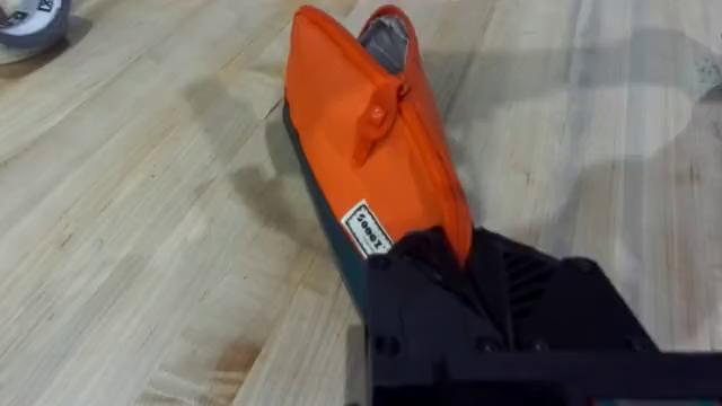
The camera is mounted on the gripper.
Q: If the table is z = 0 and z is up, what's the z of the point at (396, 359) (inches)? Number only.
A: 5.5
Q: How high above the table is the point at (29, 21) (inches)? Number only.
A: 1.0
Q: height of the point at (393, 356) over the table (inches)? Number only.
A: 5.5
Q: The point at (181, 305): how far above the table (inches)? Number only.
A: 0.0
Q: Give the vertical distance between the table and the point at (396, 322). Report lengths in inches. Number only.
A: 5.3
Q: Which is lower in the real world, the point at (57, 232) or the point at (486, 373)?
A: point at (57, 232)
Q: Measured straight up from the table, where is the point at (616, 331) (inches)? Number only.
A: 5.5
